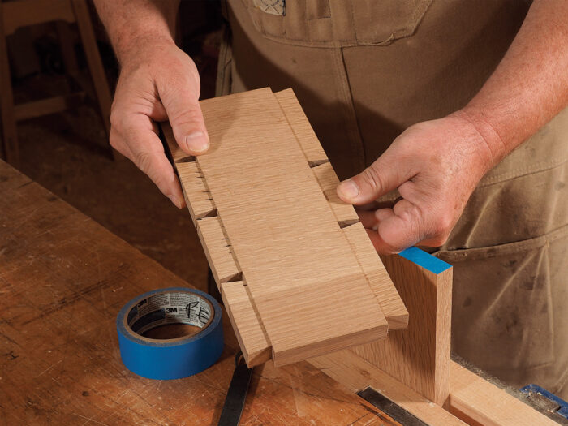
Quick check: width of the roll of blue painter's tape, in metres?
0.110 m
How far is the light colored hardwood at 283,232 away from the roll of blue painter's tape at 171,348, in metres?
0.169 m
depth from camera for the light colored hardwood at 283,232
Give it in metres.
1.027 m
